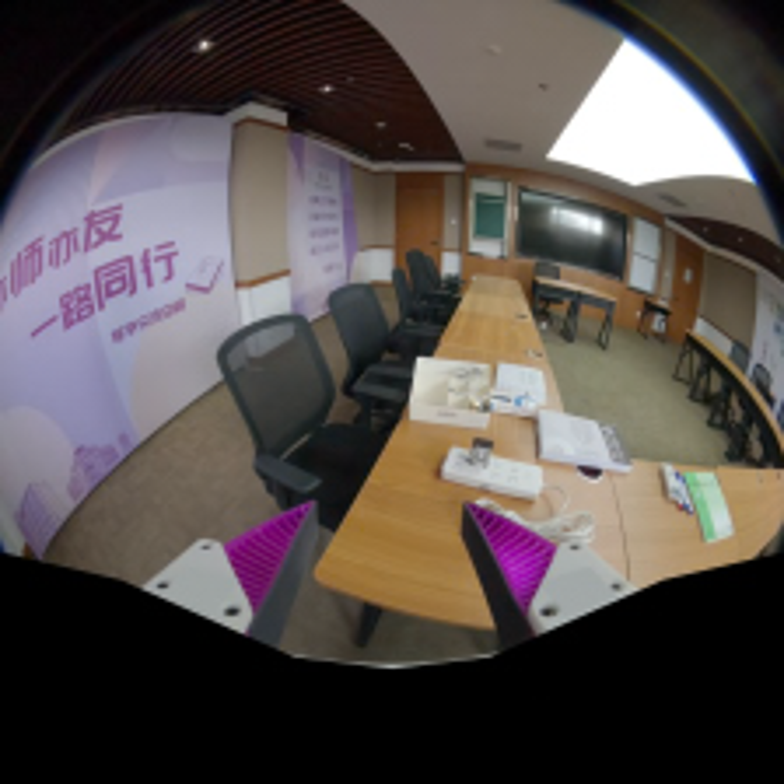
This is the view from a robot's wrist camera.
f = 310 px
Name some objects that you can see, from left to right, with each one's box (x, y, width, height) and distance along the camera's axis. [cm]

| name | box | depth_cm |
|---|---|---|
| black mesh office chair | [217, 315, 168, 217] | 106.1 |
| black mesh office chair | [329, 284, 87, 146] | 180.1 |
| wooden door | [396, 172, 48, 98] | 485.8 |
| white cardboard box | [410, 357, 84, 70] | 87.4 |
| white power strip | [441, 448, 101, 49] | 60.3 |
| small black object | [469, 438, 25, 31] | 61.5 |
| white cable | [472, 497, 123, 45] | 46.4 |
| white book | [490, 364, 56, 52] | 96.6 |
| large black screen | [518, 189, 108, 91] | 432.8 |
| black mesh office chair | [532, 259, 32, 67] | 420.4 |
| white book | [539, 410, 91, 62] | 71.7 |

